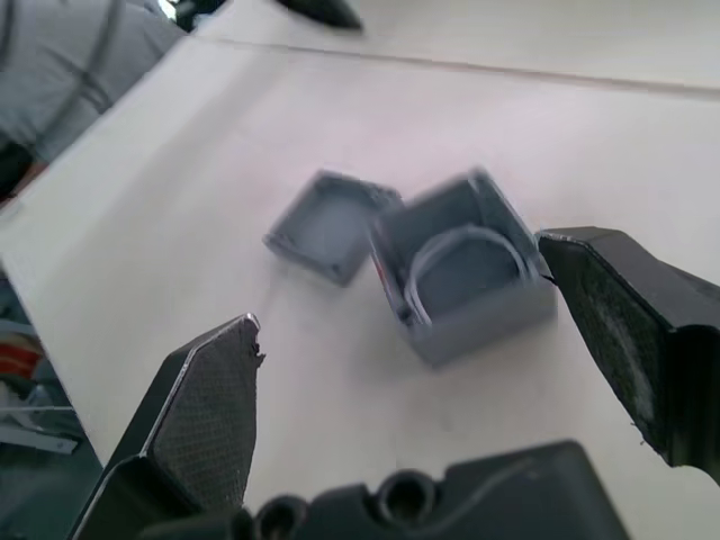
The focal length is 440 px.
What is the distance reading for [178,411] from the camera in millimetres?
70

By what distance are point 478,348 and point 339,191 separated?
145 millimetres

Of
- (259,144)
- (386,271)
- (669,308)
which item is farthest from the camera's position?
(259,144)

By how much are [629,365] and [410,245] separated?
0.590 feet

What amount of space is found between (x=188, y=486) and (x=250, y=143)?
1.163 feet

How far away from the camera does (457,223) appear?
0.794 ft

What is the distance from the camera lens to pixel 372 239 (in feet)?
0.755

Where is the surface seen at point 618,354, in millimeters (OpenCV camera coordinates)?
(44, 15, 75)

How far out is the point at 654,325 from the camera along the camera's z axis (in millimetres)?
62

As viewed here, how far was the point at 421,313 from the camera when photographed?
0.216m

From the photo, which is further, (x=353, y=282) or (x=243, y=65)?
(x=243, y=65)

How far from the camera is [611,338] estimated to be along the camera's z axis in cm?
7.6

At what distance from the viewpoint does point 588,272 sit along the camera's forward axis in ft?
0.261

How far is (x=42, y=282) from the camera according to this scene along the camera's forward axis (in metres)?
0.394

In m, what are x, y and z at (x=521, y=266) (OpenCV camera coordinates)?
(0.075, 0.000, 0.207)

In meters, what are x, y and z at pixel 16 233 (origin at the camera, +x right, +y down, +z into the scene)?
(-0.404, -0.037, 0.509)

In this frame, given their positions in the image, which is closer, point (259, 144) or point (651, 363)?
point (651, 363)

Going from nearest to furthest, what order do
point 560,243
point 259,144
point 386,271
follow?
1. point 560,243
2. point 386,271
3. point 259,144

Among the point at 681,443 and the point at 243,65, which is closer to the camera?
the point at 681,443

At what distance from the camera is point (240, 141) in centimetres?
39.5

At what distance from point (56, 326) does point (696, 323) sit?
41.7 cm

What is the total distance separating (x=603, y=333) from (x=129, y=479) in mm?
81
